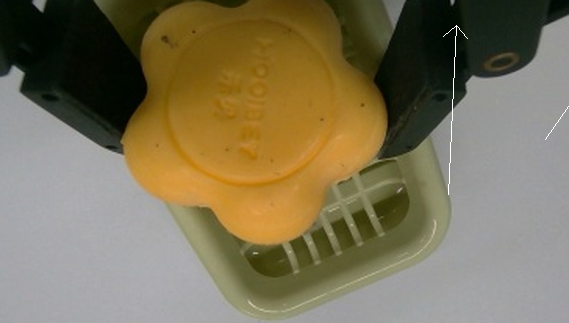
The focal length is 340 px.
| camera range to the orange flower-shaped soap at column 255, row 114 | 6.8 cm. |
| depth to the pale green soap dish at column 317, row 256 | 13.0 cm. |
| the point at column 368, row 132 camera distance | 7.2 cm. |
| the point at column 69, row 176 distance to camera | 14.0 cm. |
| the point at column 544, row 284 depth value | 15.9 cm. |
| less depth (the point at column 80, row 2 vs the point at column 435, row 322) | The point at column 80, row 2. |
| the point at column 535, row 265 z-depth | 15.6 cm. |
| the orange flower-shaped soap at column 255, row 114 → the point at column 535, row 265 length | 16.3 cm. |
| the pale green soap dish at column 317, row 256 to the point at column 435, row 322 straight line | 8.1 cm. |
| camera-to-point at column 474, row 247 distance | 15.2 cm. |
